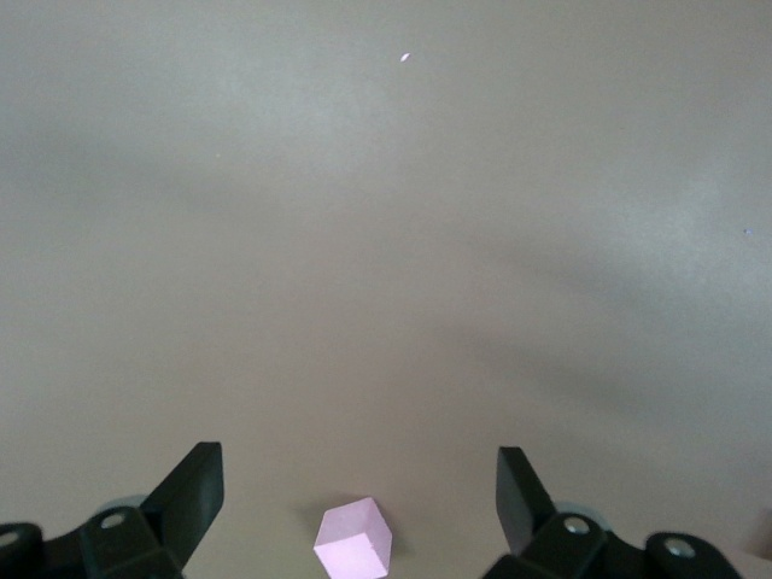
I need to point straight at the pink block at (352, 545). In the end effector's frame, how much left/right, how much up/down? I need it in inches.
1.2 inches left; 9.3 inches down
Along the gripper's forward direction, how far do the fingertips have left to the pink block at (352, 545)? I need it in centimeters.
31.7 centimeters
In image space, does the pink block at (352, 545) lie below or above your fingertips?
below
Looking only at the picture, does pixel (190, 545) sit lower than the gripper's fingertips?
yes
